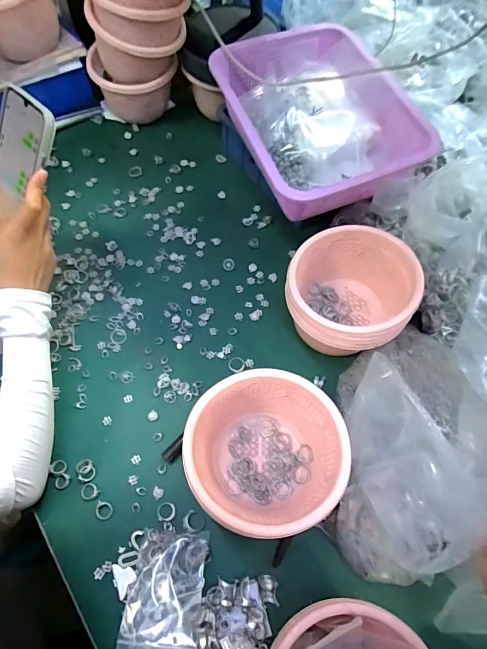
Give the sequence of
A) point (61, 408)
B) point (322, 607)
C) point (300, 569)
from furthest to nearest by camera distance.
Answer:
point (61, 408)
point (300, 569)
point (322, 607)

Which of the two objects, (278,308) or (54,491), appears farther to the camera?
(278,308)

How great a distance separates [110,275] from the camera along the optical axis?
60.4cm

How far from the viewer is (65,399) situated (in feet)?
1.632

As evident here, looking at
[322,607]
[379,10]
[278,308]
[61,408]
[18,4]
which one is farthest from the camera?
[379,10]

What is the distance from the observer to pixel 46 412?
0.417 metres

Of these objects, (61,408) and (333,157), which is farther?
(333,157)

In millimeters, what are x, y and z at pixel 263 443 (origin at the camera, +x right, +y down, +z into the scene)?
(23, 136, 427)

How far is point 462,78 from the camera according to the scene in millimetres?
641

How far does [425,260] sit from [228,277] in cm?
27.6

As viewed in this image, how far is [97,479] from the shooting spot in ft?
1.464

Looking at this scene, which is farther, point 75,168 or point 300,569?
point 75,168

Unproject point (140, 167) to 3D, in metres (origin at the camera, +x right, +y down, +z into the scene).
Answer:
(-0.187, -0.276, 0.722)

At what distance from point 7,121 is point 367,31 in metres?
0.562

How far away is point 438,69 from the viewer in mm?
666

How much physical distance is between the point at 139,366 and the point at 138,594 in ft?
0.916

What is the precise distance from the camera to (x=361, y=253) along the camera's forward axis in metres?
0.529

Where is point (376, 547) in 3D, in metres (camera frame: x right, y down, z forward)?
(0.130, 0.220, 0.362)

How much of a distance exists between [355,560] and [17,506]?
36.9 cm

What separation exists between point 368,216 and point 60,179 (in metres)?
0.530

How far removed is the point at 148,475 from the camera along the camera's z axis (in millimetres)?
452

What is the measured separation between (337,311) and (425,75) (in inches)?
15.67

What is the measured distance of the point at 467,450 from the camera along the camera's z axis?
0.428 m
